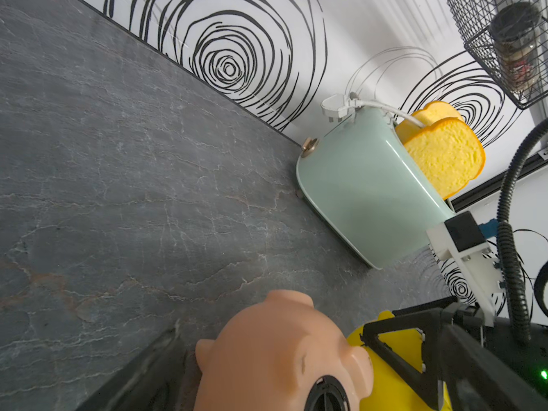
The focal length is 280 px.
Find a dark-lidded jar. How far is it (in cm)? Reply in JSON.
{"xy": [514, 29], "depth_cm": 27.8}
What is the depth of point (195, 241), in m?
0.26
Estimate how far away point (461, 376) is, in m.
0.08
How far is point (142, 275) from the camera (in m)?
0.21
